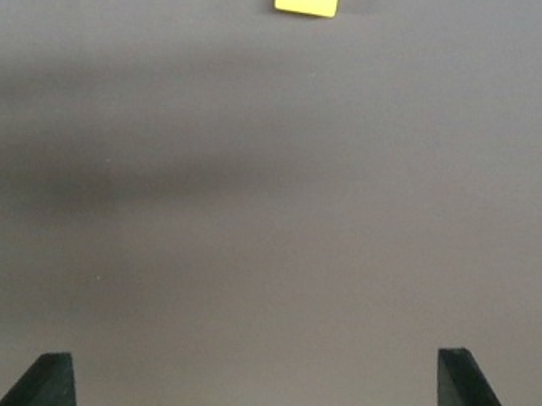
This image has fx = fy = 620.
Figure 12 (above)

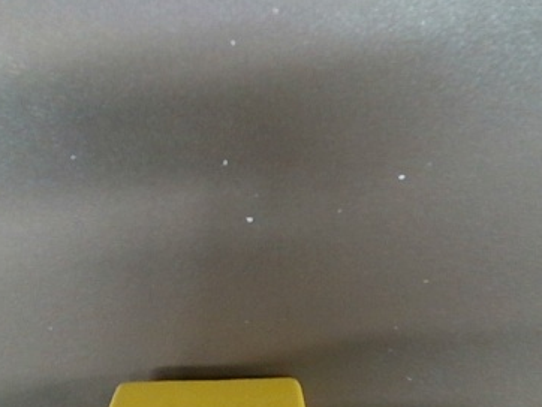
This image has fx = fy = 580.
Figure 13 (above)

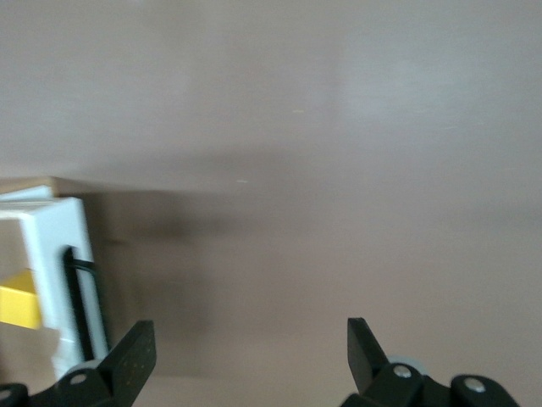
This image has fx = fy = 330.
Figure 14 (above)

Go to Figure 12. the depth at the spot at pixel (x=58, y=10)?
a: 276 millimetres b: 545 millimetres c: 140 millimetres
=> b
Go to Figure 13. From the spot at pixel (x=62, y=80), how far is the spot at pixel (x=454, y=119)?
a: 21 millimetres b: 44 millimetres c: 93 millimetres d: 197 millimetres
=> c
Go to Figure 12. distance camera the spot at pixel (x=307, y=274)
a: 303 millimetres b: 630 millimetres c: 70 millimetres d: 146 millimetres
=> b
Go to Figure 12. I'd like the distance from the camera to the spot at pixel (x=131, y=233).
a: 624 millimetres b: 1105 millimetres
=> a
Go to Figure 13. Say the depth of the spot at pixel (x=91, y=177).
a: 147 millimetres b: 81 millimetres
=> a
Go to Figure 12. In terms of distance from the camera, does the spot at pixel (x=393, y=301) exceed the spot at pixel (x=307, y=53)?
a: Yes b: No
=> a
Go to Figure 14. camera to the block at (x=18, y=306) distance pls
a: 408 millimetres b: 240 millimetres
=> a
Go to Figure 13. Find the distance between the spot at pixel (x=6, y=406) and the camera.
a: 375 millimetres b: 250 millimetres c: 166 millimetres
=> c
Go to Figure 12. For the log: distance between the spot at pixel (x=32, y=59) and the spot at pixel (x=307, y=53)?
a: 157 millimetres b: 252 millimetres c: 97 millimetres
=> b
